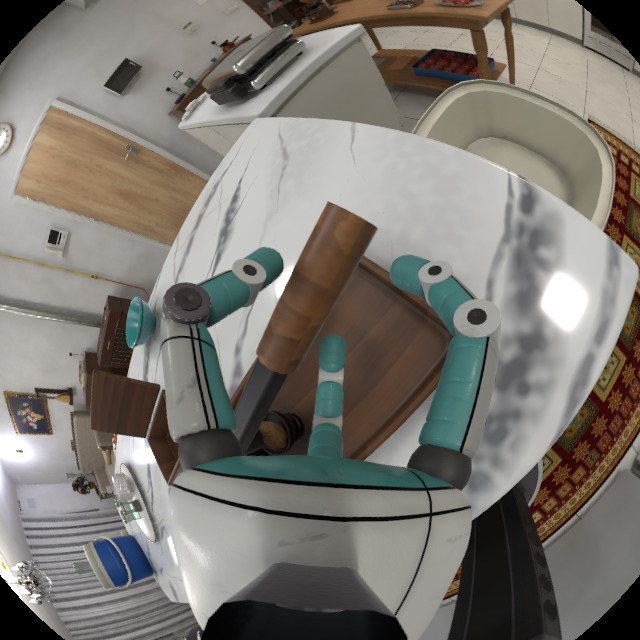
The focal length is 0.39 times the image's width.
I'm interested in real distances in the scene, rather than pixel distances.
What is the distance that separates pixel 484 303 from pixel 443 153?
0.25 m

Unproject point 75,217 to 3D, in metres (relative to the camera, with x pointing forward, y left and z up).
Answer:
(1.278, 2.178, 0.913)

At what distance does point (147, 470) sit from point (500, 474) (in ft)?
2.56

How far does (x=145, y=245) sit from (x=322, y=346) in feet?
9.10

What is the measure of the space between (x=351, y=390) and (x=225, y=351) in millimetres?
202

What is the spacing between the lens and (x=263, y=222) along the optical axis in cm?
33.0

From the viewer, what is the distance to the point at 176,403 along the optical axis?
4.8 centimetres

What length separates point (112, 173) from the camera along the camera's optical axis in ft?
4.40

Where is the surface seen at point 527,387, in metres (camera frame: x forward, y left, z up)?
(0.149, -0.173, -0.056)

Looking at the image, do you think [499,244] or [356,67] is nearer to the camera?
[499,244]

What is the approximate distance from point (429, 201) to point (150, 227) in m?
2.63

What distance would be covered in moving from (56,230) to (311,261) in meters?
2.74

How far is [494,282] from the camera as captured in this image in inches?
6.89

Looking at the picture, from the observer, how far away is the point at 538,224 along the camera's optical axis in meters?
0.15

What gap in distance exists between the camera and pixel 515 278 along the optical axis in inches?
6.49

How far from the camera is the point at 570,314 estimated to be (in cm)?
13.3

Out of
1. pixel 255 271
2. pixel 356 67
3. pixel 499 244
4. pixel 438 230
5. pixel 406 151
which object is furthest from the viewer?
pixel 356 67

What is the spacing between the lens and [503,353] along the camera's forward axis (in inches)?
6.49

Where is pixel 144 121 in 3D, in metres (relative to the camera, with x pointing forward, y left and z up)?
(1.265, 1.545, 1.748)

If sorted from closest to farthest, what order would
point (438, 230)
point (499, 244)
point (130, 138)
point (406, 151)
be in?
point (499, 244)
point (438, 230)
point (406, 151)
point (130, 138)

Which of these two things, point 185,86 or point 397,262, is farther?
point 185,86

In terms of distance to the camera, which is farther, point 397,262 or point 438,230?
point 438,230

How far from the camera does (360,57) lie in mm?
431
